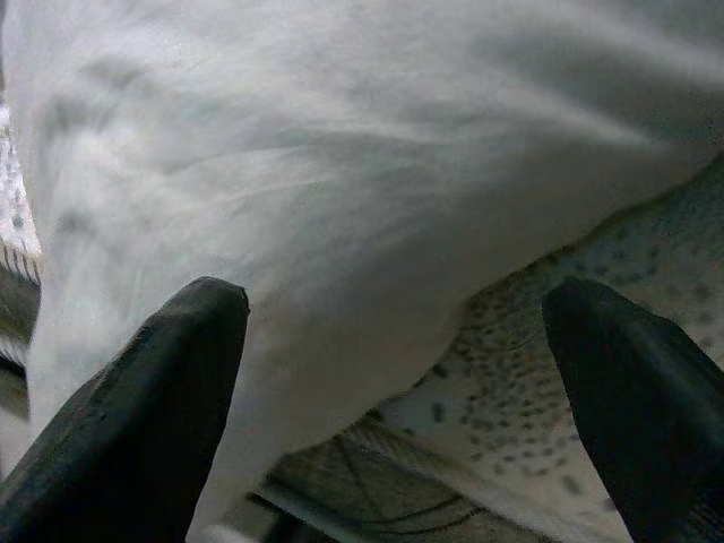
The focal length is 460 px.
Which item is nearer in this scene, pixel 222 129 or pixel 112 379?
pixel 112 379

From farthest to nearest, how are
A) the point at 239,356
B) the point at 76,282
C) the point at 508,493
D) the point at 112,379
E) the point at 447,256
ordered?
the point at 508,493 > the point at 76,282 > the point at 447,256 > the point at 239,356 > the point at 112,379

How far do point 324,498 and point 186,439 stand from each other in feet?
0.58

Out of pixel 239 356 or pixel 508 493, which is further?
pixel 508 493

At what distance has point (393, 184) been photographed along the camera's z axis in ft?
0.35

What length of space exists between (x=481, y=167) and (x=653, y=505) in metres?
0.07

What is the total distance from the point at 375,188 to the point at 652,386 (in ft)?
0.22

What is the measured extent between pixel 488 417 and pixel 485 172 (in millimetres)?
125

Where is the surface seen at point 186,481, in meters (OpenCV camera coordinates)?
(-0.028, 0.034, 0.073)

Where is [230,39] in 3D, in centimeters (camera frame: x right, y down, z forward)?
(-3.3, -5.6, 11.3)

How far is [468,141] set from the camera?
4.28 inches

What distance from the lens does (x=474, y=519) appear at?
7.55 inches

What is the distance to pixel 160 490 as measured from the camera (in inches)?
2.53

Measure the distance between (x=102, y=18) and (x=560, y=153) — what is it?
0.454ft

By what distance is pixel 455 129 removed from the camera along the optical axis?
0.352 ft

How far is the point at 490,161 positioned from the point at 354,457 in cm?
14.9

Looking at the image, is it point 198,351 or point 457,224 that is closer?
point 198,351

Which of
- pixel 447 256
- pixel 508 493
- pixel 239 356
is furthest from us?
pixel 508 493

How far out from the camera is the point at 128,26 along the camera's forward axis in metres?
0.13

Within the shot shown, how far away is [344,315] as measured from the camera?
4.69 inches

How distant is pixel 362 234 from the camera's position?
0.11 meters

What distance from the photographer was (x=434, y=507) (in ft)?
0.65

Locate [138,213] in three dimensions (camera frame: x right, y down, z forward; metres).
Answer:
(-0.062, -0.015, 0.126)
